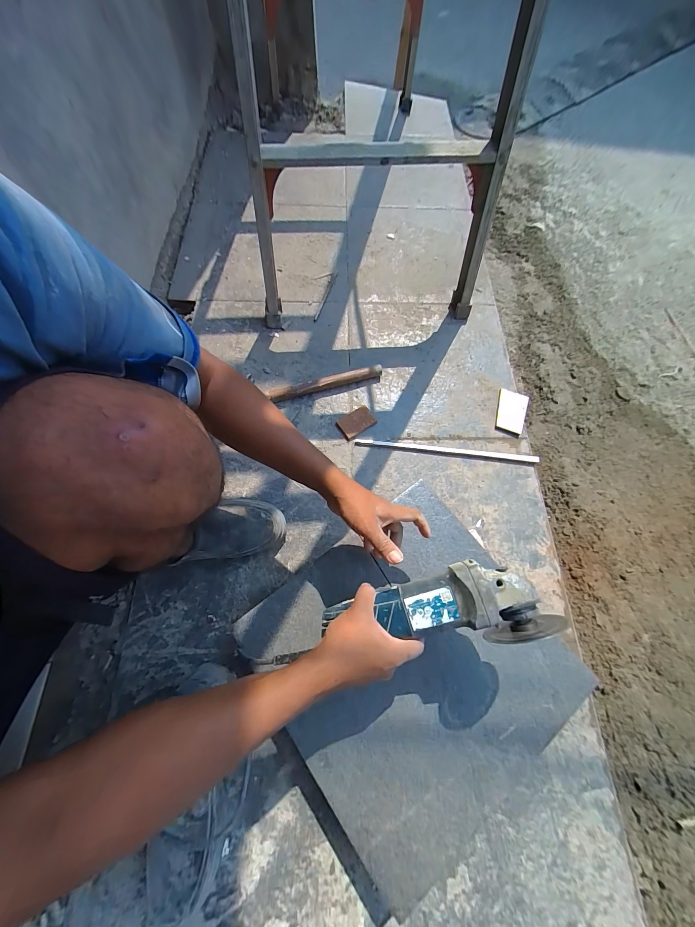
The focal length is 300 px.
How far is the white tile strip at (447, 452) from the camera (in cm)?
65.2
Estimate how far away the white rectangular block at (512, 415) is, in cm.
68.6
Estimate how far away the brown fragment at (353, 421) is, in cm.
66.2
